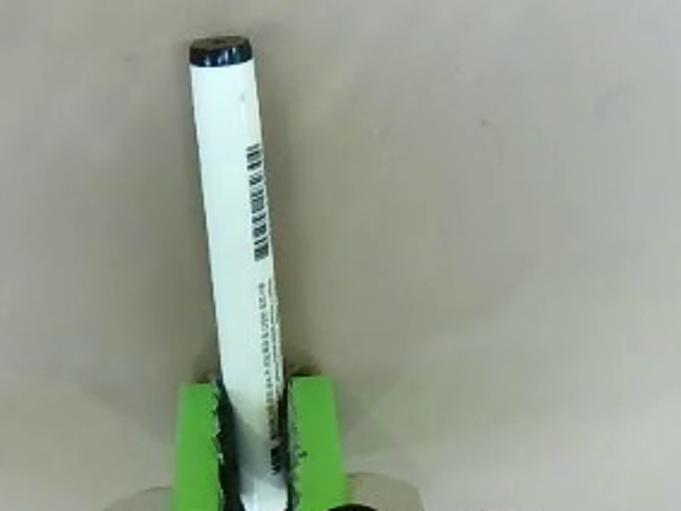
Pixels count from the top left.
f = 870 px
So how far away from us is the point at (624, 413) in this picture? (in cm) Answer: It's about 17.1 cm away.
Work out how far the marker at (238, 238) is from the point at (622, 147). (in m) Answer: I get 0.068 m.
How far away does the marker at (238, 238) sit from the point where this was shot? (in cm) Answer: That's 13.7 cm.
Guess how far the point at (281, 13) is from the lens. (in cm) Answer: Around 13.1 cm.
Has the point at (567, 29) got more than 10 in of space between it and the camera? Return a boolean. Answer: False
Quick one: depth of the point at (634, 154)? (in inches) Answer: It's roughly 5.8 in from the lens.
